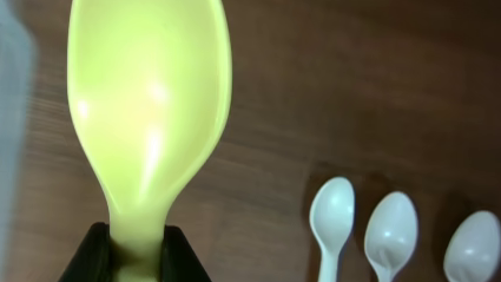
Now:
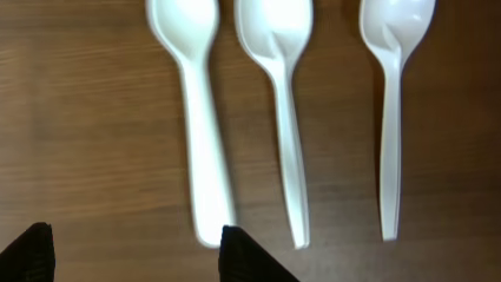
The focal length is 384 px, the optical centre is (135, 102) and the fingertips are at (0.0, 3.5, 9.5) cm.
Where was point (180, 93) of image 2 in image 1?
[317, 271]
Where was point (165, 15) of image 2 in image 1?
[321, 219]
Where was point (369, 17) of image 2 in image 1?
[451, 259]
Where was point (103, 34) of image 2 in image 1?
[272, 214]
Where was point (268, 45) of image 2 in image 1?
[380, 256]
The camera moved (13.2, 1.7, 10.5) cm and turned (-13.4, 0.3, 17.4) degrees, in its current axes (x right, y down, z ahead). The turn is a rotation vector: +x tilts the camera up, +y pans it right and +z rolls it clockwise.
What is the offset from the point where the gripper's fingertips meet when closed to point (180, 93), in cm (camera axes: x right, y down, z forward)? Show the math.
Match in image 1: (317, 271)
Lens distortion: small
With the camera's turn undone = (317, 271) rotated by (13.4, -0.3, -17.4) degrees = (332, 117)
Disparity in x = 332 - 180 = 152 px
Pixels from centre = 332 - 135 = 197 px
Depth = (focal length * move right - pixels from centre * move ahead) / disparity = (384 * 13.2 - 197 * 10.5) / 152 = (5068.8 - 2068.5) / 152 = 3000.3 / 152 = 19.7 cm
Right of the camera = (x - centre x) * depth / focal length = (180 - 135) * 19.7 / 384 = 2.3 cm
Down from the camera = (y - centre y) * depth / focal length = (93 - 102) * 19.7 / 384 = -0.5 cm
From the fingertips = (right, down, depth) - fingertips = (2.3, -0.5, 19.7) - (0.0, 3.5, 9.5) = (2.3, -4.0, 10.2) cm
Between the fingers? no
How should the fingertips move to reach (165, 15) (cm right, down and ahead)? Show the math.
Match in image 1: (321, 219)
Lens distortion: small
With the camera's turn undone = (321, 219) rotated by (13.4, -0.3, -17.4) degrees = (326, 69)
Disparity in x = 326 - 165 = 161 px
Pixels from centre = 326 - 135 = 191 px
Depth = (focal length * move right - pixels from centre * move ahead) / disparity = (384 * 13.2 - 191 * 10.5) / 161 = (5068.8 - 2005.5) / 161 = 3063.3 / 161 = 19.0 cm
Right of the camera = (x - centre x) * depth / focal length = (165 - 135) * 19.0 / 384 = 1.5 cm
Down from the camera = (y - centre y) * depth / focal length = (15 - 102) * 19.0 / 384 = -4.3 cm
From the fingertips = (right, down, depth) - fingertips = (1.5, -4.3, 19.0) - (0.0, 3.5, 9.5) = (1.5, -7.8, 9.5) cm
Between the fingers? no
